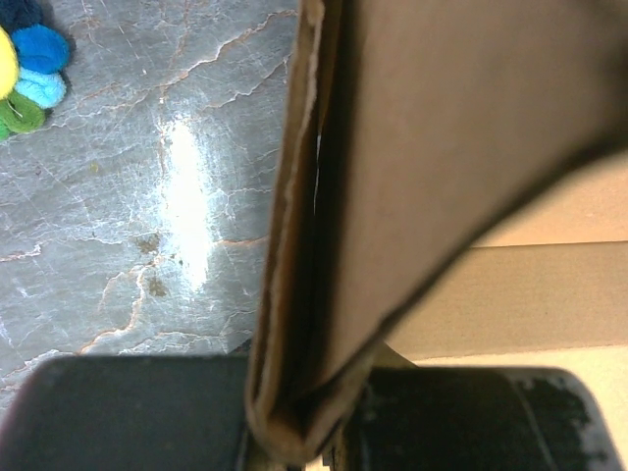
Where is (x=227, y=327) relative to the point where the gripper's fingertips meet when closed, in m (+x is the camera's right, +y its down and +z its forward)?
(-0.054, 0.035, 0.080)

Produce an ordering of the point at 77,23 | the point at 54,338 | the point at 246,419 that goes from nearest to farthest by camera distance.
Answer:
the point at 246,419
the point at 77,23
the point at 54,338

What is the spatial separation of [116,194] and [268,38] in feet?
0.359

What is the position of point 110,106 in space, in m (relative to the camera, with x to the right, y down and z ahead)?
(-0.101, -0.063, 0.183)

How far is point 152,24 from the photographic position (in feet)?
0.577

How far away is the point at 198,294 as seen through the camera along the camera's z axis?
0.220 meters

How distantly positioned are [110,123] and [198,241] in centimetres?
7.3

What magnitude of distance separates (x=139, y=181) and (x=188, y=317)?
8.2 centimetres

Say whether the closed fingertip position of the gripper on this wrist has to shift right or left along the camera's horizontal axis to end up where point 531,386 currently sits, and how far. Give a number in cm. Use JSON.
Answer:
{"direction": "right", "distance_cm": 2.0}

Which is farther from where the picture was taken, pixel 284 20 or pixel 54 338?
pixel 54 338

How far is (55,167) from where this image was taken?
187mm

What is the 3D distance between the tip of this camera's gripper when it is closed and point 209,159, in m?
0.095

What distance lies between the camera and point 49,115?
0.180 meters

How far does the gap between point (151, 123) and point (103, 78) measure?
0.028 meters

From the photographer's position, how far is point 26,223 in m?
0.193

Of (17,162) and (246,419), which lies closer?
(246,419)

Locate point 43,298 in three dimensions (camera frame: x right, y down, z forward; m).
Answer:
(-0.149, 0.033, 0.206)

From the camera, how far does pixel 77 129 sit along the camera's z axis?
0.184 meters

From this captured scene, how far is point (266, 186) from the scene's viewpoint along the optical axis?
20.8 centimetres

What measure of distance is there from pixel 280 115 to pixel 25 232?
0.470 ft

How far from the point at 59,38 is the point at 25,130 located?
0.043 meters

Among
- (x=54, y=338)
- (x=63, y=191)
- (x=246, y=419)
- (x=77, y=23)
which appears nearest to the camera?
(x=246, y=419)

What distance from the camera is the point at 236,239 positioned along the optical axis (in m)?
0.214

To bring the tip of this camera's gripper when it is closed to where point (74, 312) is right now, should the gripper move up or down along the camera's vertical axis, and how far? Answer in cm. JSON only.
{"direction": "down", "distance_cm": 2.3}

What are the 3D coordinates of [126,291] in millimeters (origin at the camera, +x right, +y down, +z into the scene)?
(-107, 30, 212)

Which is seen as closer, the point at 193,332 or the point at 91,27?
the point at 91,27

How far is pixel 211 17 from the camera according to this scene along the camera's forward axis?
0.588 ft
